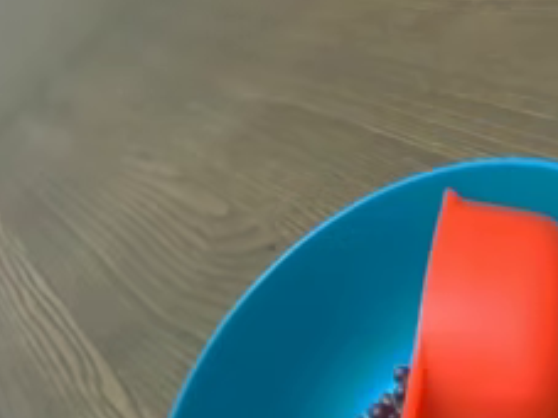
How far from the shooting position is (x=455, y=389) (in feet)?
0.433

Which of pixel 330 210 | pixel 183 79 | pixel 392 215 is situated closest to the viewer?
pixel 392 215

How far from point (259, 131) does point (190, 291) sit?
14.5 cm

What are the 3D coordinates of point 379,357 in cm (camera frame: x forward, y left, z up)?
(29.3, -3.8, -5.6)

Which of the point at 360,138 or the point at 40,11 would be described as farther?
the point at 40,11

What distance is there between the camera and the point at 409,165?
460 mm

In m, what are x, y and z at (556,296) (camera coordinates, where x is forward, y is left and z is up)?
(0.137, -0.050, -0.015)

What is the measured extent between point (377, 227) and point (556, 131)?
17.7 centimetres

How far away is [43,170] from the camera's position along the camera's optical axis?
0.786m

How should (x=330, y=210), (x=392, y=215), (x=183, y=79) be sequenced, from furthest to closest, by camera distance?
(x=183, y=79) → (x=330, y=210) → (x=392, y=215)

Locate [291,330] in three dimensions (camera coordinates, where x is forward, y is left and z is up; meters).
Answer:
(0.284, -0.005, -0.043)

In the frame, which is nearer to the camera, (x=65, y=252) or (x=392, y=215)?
(x=392, y=215)

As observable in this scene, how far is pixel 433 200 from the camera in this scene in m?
0.264

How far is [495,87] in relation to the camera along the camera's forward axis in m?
0.464

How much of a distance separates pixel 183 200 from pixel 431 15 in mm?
218

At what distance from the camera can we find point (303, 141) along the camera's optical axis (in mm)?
549

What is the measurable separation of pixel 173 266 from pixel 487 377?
0.418 meters

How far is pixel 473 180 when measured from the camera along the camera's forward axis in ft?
0.831

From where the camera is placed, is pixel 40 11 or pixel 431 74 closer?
pixel 431 74

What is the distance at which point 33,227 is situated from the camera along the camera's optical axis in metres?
0.713

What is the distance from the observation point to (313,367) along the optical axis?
288mm

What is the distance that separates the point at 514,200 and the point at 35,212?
1.828ft

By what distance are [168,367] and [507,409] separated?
35.4 centimetres
